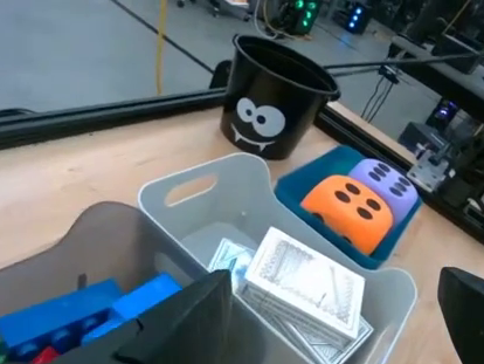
Query: Is the gap between the gripper fingertips and the blue bricks near column 84, row 310 larger than 42cm, measured in a straight line? Reply YES or NO.
Result: NO
Query: Hey, the place where the grey bin near column 26, row 263 is: how would the blue bricks near column 84, row 310 have to move to get there, in the camera's left/right, up/down and forward/back? In centimetres, please.
Result: 2.9 to the left / 2.8 up / 0.7 back
